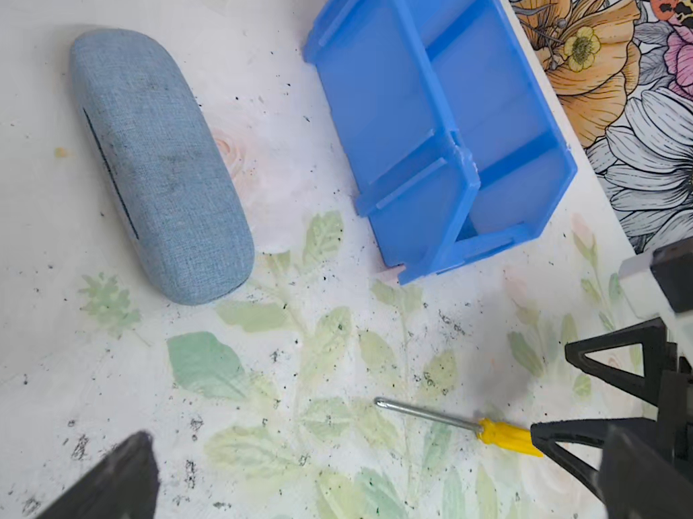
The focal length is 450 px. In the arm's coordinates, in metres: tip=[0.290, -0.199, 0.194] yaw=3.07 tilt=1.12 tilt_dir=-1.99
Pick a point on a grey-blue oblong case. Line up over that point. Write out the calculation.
Grey-blue oblong case: pixel (139, 112)
Spot straight below the gripper: (161, 487)
Offset right in the image ~ -0.059 m
Offset up in the image ~ 0.168 m
Image right, in the arm's axes = (cos(yaw), sin(yaw)) = (cos(3.07), sin(3.07)) = (-0.997, 0.072)
Image up, in the arm's axes = (-sin(yaw), cos(yaw)) = (-0.072, -0.997)
Move = offset right * image right + offset up * image up = -0.059 * (-0.997, 0.072) + 0.168 * (-0.072, -0.997) = (0.047, -0.172) m
Goal = tip + move = (0.290, -0.199) + (0.047, -0.172) = (0.337, -0.371) m
Length of the move = sqrt(0.047**2 + (-0.172)**2) = 0.178 m
Lined up before the move (within 0.02 m)? 0.178 >= 0.02, so no
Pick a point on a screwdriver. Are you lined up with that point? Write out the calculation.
Screwdriver: pixel (502, 434)
Spot straight below the gripper: (161, 487)
Offset right in the image ~ 0.236 m
Offset up in the image ~ 0.033 m
Image right, in the arm's axes = (cos(yaw), sin(yaw)) = (cos(3.07), sin(3.07)) = (-0.997, 0.072)
Image up, in the arm's axes = (-sin(yaw), cos(yaw)) = (-0.072, -0.997)
Move = offset right * image right + offset up * image up = 0.236 * (-0.997, 0.072) + 0.033 * (-0.072, -0.997) = (-0.238, -0.016) m
Goal = tip + move = (0.290, -0.199) + (-0.238, -0.016) = (0.052, -0.215) m
Length of the move = sqrt((-0.238)**2 + (-0.016)**2) = 0.239 m
Lined up (within 0.02 m)? 0.239 >= 0.02, so no
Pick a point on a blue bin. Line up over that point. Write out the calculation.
Blue bin: pixel (462, 163)
Spot straight below the gripper: (161, 487)
Offset right in the image ~ 0.115 m
Offset up in the image ~ 0.163 m
Image right, in the arm's axes = (cos(yaw), sin(yaw)) = (cos(3.07), sin(3.07)) = (-0.997, 0.072)
Image up, in the arm's axes = (-sin(yaw), cos(yaw)) = (-0.072, -0.997)
Move = offset right * image right + offset up * image up = 0.115 * (-0.997, 0.072) + 0.163 * (-0.072, -0.997) = (-0.126, -0.154) m
Goal = tip + move = (0.290, -0.199) + (-0.126, -0.154) = (0.164, -0.353) m
Length of the move = sqrt((-0.126)**2 + (-0.154)**2) = 0.199 m
Lined up before the move (within 0.02 m)? 0.199 >= 0.02, so no
